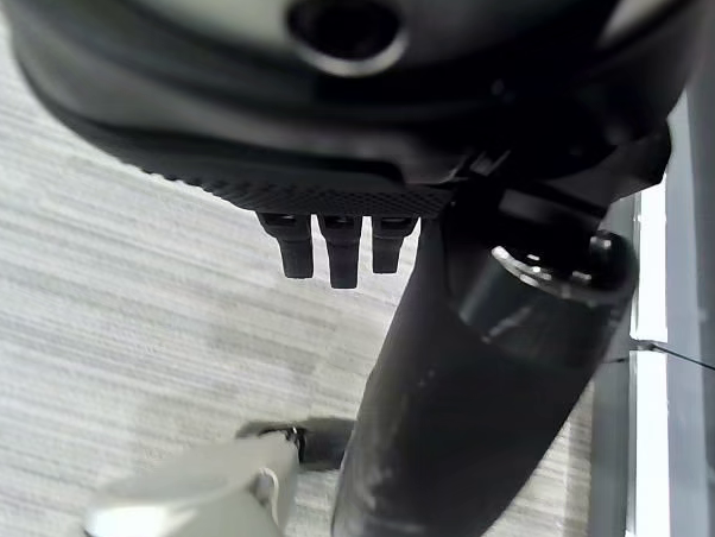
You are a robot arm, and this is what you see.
**Question:** Compared to the point at (480, 366), how much farther from the lens is the point at (170, 452)?
**Answer:** 41.1 cm

**Question:** I need to know: is the point at (87, 322) over 80 cm from the camera? Yes or no?
**Answer:** No

**Question:** Need depth of the point at (339, 402) from the camera.
**Answer:** 54.2 cm

**Question:** What is the depth value of the point at (317, 322)?
**Answer:** 57.0 cm

**Question:** Estimate the distance that separates the point at (250, 237) and the point at (480, 366).
**Answer:** 54.6 cm

